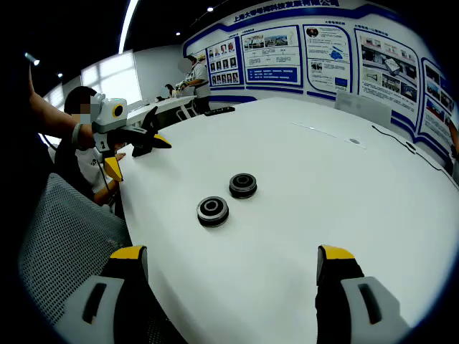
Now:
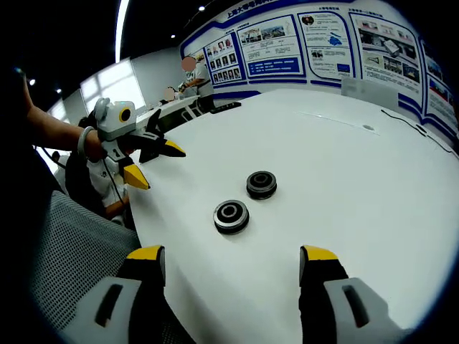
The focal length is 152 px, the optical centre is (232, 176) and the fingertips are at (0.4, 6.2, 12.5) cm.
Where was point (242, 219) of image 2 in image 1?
[222, 214]
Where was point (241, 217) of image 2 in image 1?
[221, 212]
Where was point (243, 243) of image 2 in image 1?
[222, 235]
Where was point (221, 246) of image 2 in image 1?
[202, 236]
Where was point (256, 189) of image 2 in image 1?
[237, 189]
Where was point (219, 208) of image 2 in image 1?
[203, 203]
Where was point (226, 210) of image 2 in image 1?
[208, 204]
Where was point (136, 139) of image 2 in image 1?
[127, 133]
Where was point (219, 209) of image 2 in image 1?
[202, 203]
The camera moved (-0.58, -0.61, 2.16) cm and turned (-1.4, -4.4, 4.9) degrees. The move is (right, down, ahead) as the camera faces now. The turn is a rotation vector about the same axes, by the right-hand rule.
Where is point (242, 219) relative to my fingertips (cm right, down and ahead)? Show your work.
In image 1: (222, 214)
Lens distortion: small
Corrected for the turn = (222, 214) rotated by (1.4, 4.4, -4.9) degrees = (237, 210)
Disparity in y = 210 - 219 = -9 px, too small to triangulate
Estimated depth ≈ 16.6 cm
Right of the camera ≈ 1.2 cm
Down from the camera ≈ 4.9 cm
Offset = (right, down, depth) - fingertips = (1.2, 4.9, 16.6) - (0.4, 6.2, 12.5) = (0.8, -1.3, 4.1) cm
Between the fingers? no
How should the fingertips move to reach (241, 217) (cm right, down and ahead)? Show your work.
In image 1: (221, 212)
Lens distortion: small
Corrected for the turn = (221, 212) rotated by (1.4, 4.4, -4.9) degrees = (236, 208)
Disparity in y = 208 - 217 = -9 px, too small to triangulate
Estimated depth ≈ 16.8 cm
Right of the camera = (x - centre x) * depth / focal length = (241 - 232) * 16.8 / 152 = 1.0 cm
Down from the camera = (y - centre y) * depth / focal length = (217 - 176) * 16.8 / 152 = 4.5 cm
Offset = (right, down, depth) - fingertips = (1.0, 4.5, 16.8) - (0.4, 6.2, 12.5) = (0.6, -1.7, 4.3) cm
Between the fingers? no
